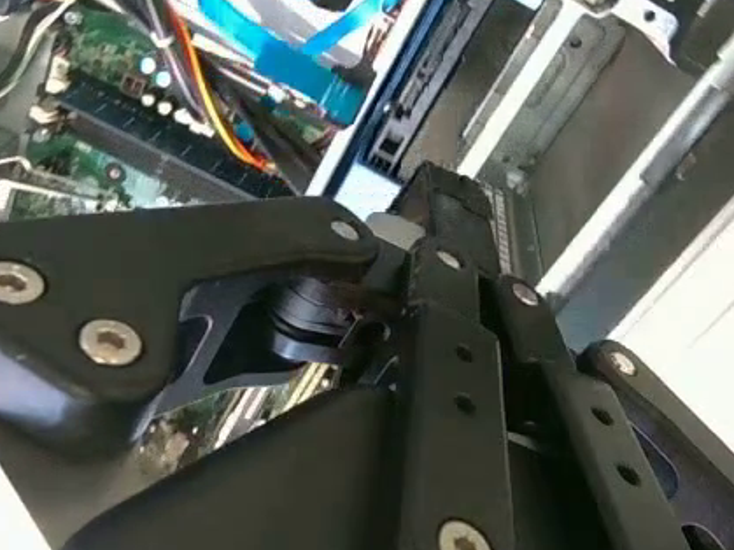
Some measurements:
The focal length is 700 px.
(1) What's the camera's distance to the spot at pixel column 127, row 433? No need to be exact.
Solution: The depth is 7 centimetres.
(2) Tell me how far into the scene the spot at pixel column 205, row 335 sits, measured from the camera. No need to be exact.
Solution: It's about 10 centimetres away.
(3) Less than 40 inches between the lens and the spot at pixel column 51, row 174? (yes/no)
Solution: yes
